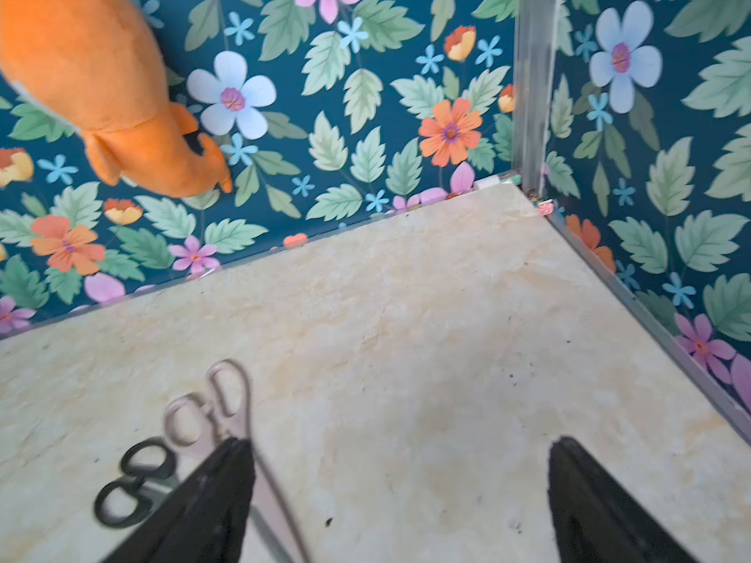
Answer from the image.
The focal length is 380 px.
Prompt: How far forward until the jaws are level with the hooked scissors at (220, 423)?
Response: 7in

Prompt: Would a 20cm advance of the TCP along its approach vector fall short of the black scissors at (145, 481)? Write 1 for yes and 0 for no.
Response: 0

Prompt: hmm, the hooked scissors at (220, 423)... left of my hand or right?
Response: left

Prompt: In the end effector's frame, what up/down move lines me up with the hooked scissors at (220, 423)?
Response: down: 8in

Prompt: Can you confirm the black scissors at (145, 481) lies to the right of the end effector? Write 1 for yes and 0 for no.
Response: 0

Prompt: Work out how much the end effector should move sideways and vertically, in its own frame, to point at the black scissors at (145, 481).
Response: left: 8in; down: 8in

